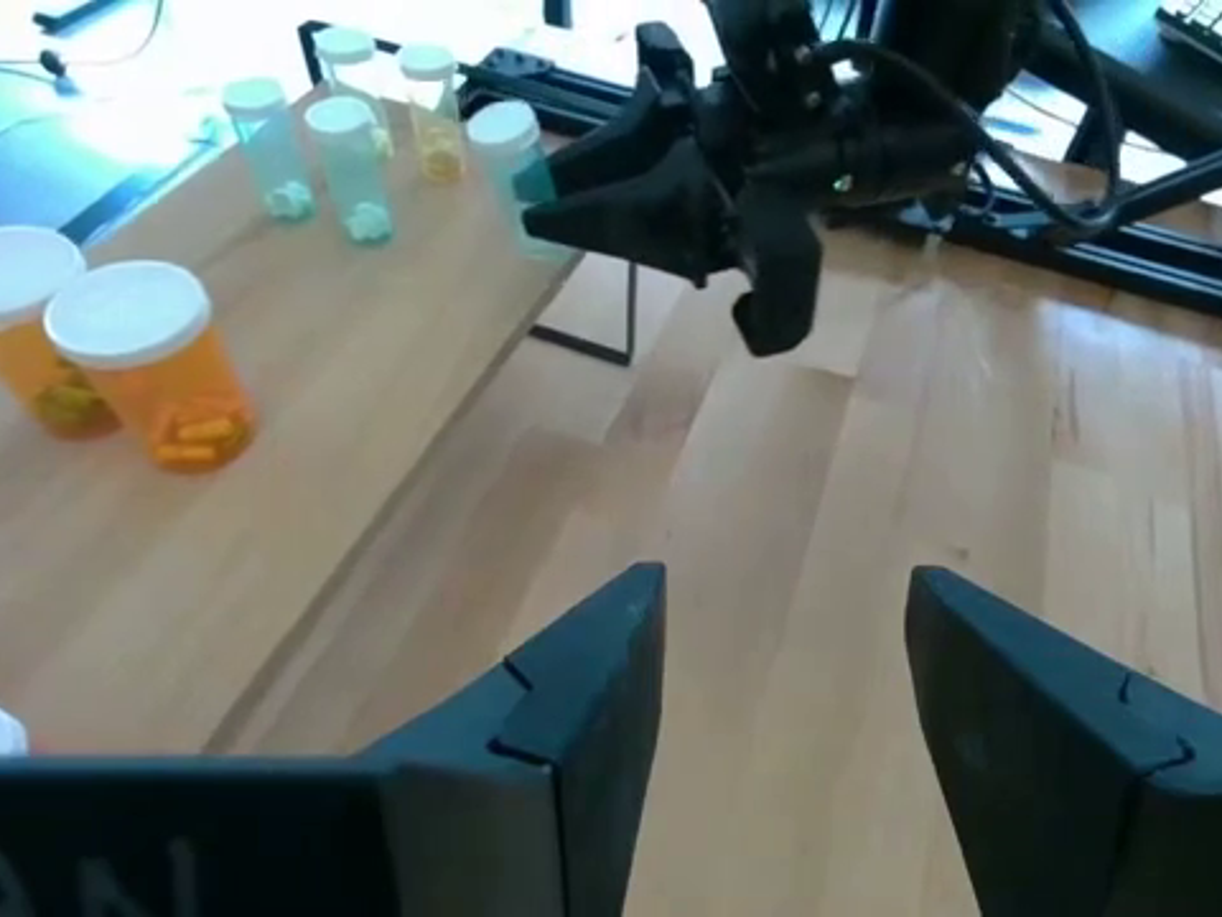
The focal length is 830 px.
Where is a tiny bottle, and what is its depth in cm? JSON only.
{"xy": [253, 98], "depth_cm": 34.8}
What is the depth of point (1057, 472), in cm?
55.3
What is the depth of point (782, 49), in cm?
31.7
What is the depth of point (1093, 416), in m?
0.589
